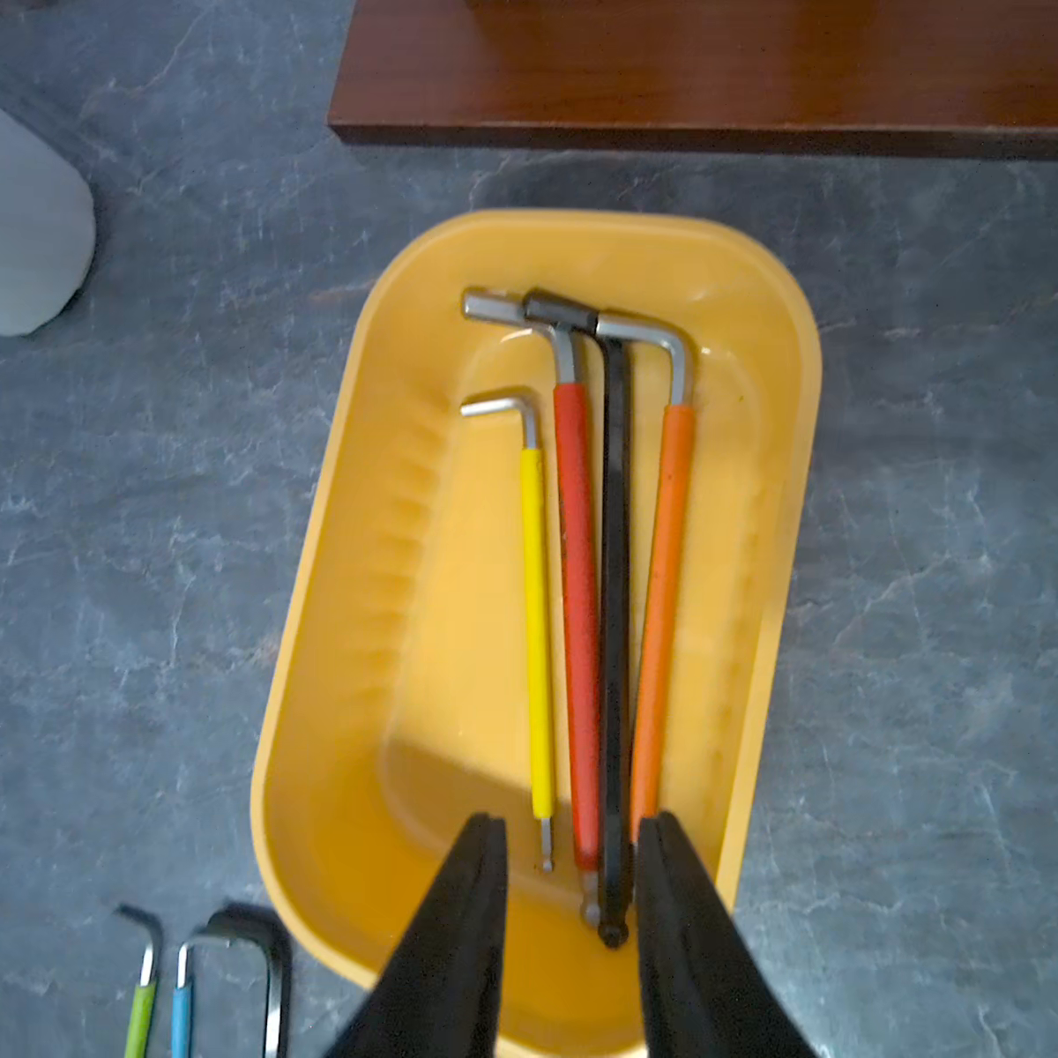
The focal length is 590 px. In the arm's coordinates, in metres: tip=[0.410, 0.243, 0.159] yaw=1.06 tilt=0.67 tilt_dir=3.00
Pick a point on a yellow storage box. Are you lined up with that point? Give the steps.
Yellow storage box: pixel (318, 642)
Going straight down, the gripper lands at: (662, 721)
Gap right in the image ≈ -0.122 m
Gap up in the image ≈ 0.028 m
Image right, in the arm's axes = (cos(yaw), sin(yaw)) = (cos(1.06), sin(1.06)) = (0.489, 0.872)
Image up, in the arm's axes = (-sin(yaw), cos(yaw)) = (-0.872, 0.489)
Move = gap right × image right + gap up × image up = -0.122 × (0.489, 0.872) + 0.028 × (-0.872, 0.489) = (-0.084, -0.093) m
Target = tip + move = (0.410, 0.243) + (-0.084, -0.093) = (0.326, 0.150) m
Length of the move = √((-0.084)² + (-0.093)²) = 0.125 m
Lined up (within 0.02 m)? 0.125 ≥ 0.02, so no
